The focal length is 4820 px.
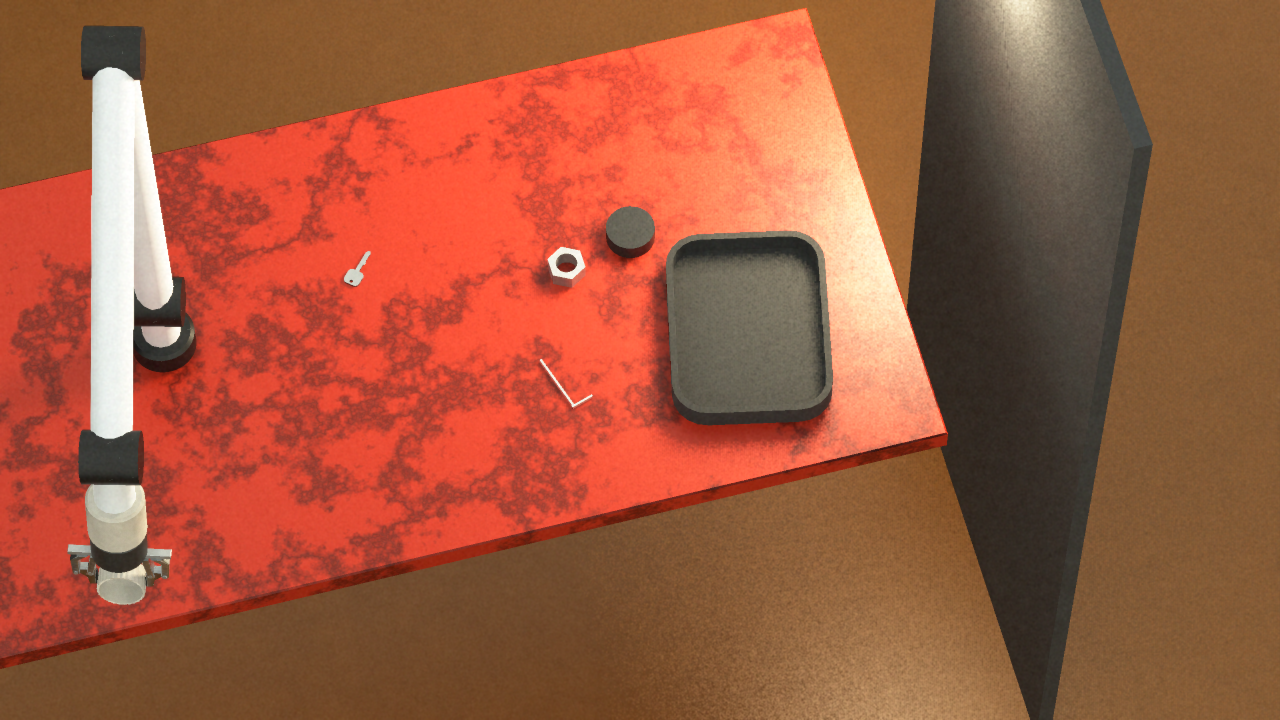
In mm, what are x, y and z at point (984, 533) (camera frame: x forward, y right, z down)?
(6244, 447, 225)

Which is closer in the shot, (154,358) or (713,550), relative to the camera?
(154,358)

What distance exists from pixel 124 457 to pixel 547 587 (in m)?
1.50

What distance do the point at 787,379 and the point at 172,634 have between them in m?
1.20

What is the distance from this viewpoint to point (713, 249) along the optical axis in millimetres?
5515

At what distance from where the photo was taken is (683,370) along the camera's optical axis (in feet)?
17.86

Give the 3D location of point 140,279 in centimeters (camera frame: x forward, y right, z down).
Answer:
(529.7, -54.9, -8.9)

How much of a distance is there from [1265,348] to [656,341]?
1313 mm

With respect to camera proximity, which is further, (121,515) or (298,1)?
(298,1)

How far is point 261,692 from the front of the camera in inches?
246.06

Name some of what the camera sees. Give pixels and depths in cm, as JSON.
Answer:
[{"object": "nut", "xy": [566, 276], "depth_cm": 548.2}, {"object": "hex key", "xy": [561, 389], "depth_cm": 543.1}]

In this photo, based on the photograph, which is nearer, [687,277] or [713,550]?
[687,277]

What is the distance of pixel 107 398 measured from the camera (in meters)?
4.90

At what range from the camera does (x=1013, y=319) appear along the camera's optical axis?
18.824 feet

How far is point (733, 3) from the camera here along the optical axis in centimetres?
675.3

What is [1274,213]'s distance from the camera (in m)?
6.59

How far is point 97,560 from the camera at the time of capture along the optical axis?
5.03 m

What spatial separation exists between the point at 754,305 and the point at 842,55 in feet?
4.23
